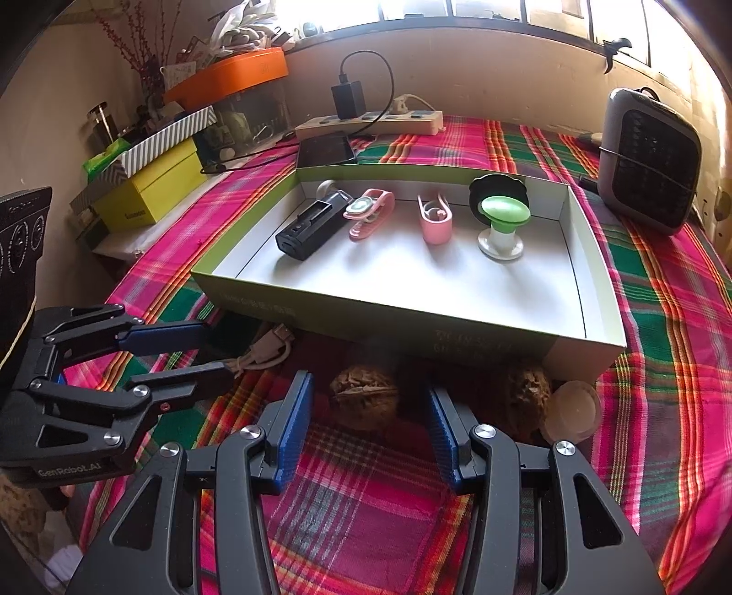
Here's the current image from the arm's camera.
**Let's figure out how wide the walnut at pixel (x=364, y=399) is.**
around 0.03 m

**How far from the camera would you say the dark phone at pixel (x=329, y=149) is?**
around 0.34 m

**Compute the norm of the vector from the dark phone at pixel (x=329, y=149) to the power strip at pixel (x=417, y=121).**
around 0.14 m

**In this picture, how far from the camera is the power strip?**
around 0.34 m

